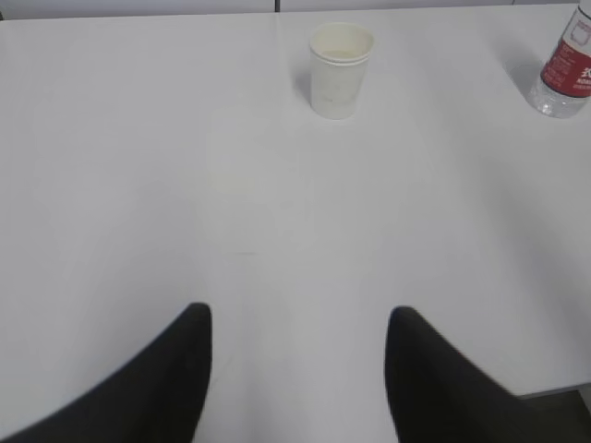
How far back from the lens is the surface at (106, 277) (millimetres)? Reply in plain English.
The surface at (106, 277) is at a depth of 386 millimeters.
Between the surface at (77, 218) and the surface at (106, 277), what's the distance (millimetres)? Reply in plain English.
The actual distance between the surface at (77, 218) and the surface at (106, 277) is close to 75 millimeters.
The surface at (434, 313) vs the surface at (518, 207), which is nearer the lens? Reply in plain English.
Depth-wise, of the surface at (434, 313) and the surface at (518, 207), the nearer is the surface at (434, 313).
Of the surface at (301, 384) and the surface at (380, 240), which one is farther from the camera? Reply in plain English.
Of the surface at (380, 240) and the surface at (301, 384), the more distant from the viewpoint is the surface at (380, 240).
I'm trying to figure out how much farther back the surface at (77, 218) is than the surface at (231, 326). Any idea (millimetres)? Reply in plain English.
The difference in camera distance, the surface at (77, 218) minus the surface at (231, 326), is 60 millimeters.
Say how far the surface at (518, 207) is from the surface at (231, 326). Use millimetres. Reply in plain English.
The real-world distance between the surface at (518, 207) and the surface at (231, 326) is approximately 303 millimeters.
